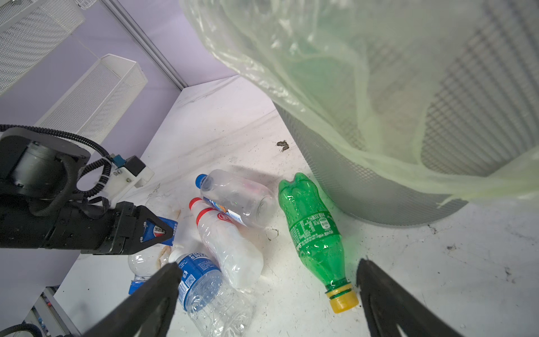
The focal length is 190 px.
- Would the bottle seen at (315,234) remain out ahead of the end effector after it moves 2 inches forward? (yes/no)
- Yes.
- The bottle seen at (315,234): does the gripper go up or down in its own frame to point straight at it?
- Down.
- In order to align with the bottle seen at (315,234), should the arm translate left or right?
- Right.
